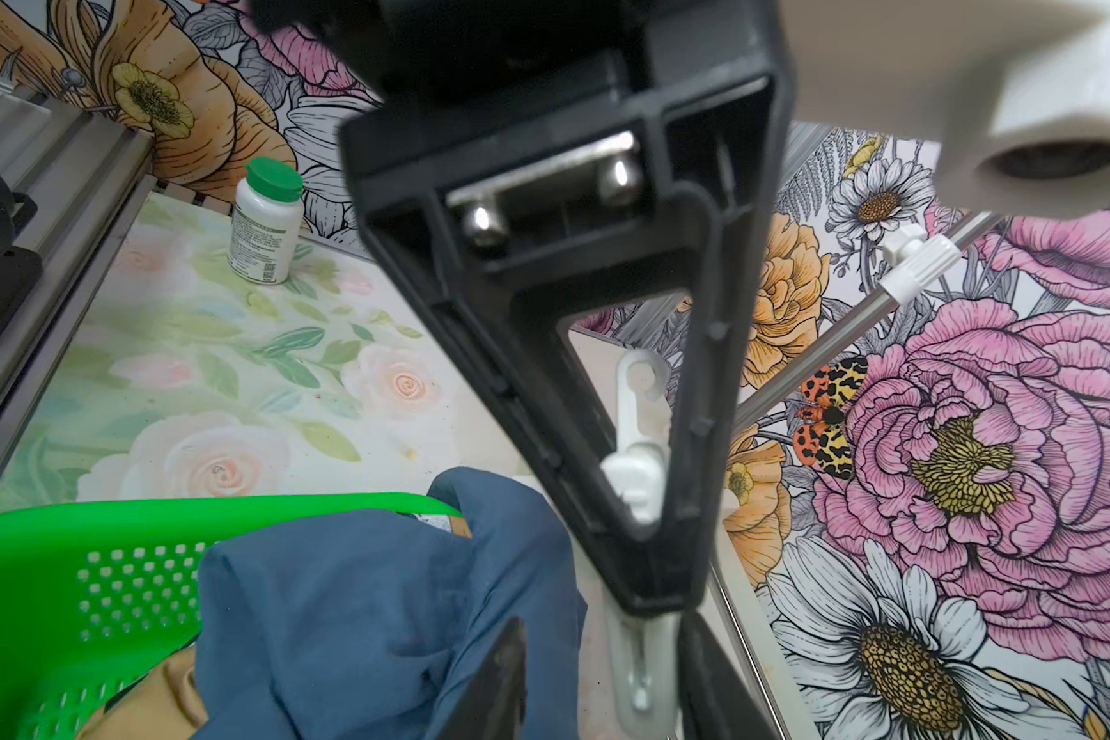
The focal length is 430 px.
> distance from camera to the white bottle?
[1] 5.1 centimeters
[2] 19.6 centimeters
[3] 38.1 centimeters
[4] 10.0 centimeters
3
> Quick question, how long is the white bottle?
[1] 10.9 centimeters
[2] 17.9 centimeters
1
